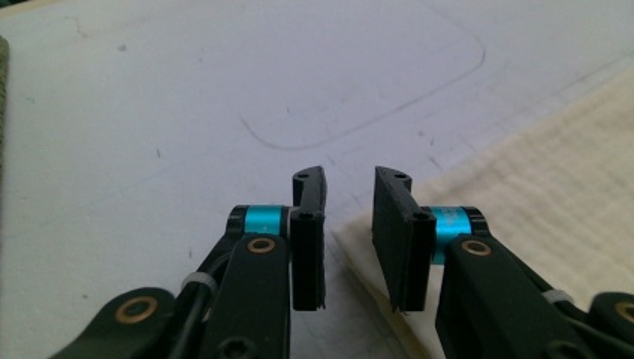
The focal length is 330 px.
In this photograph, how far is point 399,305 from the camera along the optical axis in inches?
3.21

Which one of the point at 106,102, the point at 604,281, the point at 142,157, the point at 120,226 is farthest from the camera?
the point at 106,102

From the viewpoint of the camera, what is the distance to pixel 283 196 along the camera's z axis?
0.14 metres

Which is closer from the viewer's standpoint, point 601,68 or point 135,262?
point 135,262

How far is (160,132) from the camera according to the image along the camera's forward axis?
16.3 cm

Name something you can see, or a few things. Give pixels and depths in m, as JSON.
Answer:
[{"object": "cream waffle-textured cloth", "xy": [552, 195], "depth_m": 0.130}]

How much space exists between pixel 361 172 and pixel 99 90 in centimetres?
15.9

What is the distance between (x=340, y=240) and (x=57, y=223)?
11.9 centimetres

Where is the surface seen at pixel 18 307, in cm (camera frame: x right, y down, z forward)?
(-10.9, 4.6, 11.7)

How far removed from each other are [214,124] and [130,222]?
60mm

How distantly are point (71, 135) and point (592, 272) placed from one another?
0.776 ft

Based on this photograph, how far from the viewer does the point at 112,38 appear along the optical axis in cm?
21.7

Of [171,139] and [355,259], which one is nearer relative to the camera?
[355,259]

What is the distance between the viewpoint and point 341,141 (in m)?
0.15

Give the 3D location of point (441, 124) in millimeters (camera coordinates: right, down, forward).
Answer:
(60, -26, 155)

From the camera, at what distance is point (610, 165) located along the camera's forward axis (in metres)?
0.14

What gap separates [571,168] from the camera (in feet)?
0.45

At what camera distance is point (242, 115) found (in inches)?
6.55
